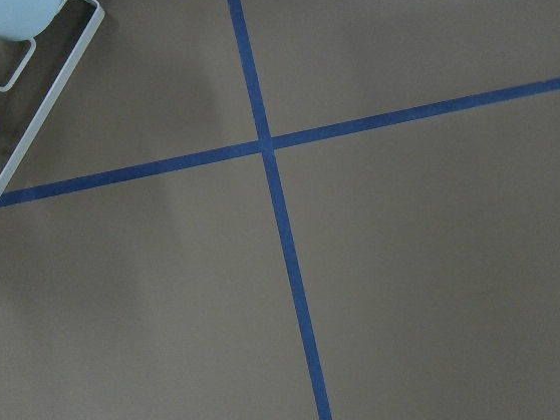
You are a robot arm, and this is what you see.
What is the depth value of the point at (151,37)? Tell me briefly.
Its depth is about 36.2 cm.
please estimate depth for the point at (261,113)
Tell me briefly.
I'd estimate 36.7 cm.
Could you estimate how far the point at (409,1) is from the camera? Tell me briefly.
The depth is 37.8 cm.
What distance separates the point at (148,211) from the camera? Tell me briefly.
Somewhere near 36.0 cm.
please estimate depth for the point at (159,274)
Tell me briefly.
Depth: 36.0 cm.
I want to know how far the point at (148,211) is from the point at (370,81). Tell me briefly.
Best guess: 20.3 cm.
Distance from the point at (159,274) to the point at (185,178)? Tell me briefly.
It comes to 7.6 cm.
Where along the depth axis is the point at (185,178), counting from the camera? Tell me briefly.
It's roughly 36.2 cm from the lens.
